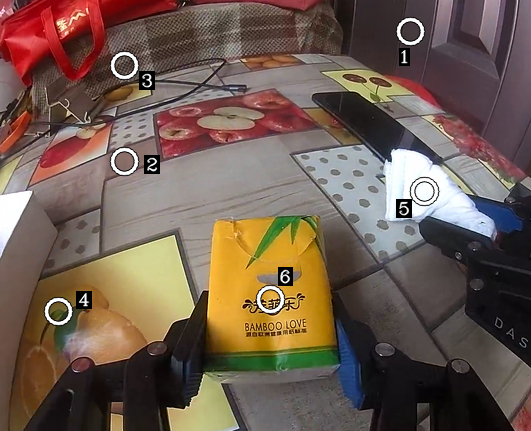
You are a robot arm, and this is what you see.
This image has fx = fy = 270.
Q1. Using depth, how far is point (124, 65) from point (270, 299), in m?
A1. Approximately 0.579 m.

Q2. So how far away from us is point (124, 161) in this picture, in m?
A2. Approximately 0.219 m.

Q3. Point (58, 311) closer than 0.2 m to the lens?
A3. Yes.

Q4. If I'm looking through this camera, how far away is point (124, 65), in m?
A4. Approximately 0.442 m.

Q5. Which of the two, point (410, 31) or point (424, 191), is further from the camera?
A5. Point (410, 31).

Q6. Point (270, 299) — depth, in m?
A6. Approximately 0.097 m.

